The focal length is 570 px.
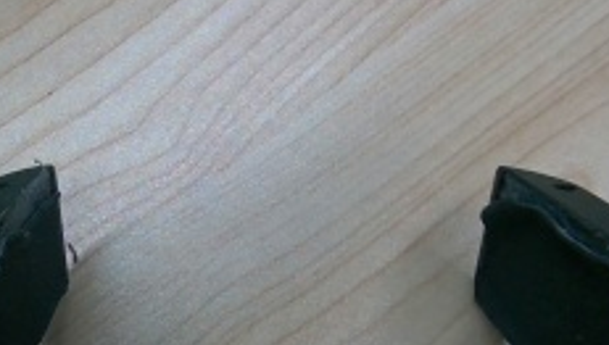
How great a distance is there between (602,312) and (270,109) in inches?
2.76

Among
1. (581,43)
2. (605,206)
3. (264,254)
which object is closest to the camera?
(605,206)

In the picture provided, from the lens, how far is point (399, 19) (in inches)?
5.31

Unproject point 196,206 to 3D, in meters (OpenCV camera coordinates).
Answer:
(-0.021, 0.006, 0.106)

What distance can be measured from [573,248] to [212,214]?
59mm

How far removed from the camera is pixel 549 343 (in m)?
0.08

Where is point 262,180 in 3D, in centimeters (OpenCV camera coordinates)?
(-0.8, 0.2, 11.1)

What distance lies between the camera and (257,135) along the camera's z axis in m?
0.12

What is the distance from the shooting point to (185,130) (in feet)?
0.38

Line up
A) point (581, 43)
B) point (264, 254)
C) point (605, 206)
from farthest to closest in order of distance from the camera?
point (581, 43) > point (264, 254) > point (605, 206)

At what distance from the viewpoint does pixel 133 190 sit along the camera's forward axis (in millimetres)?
106

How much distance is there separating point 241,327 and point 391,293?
27 mm

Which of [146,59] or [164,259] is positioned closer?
[164,259]

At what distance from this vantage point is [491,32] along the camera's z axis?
0.14 meters

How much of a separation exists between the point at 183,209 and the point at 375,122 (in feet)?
0.14

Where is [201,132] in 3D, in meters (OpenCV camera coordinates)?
(-0.021, -0.008, 0.115)

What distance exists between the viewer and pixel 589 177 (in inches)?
4.70

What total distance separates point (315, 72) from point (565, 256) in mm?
65

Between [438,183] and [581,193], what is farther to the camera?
[438,183]

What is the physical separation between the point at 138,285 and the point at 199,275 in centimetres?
1.1

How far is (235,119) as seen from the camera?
117 mm

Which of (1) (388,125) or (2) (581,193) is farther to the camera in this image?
(1) (388,125)

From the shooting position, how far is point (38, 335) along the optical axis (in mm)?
75
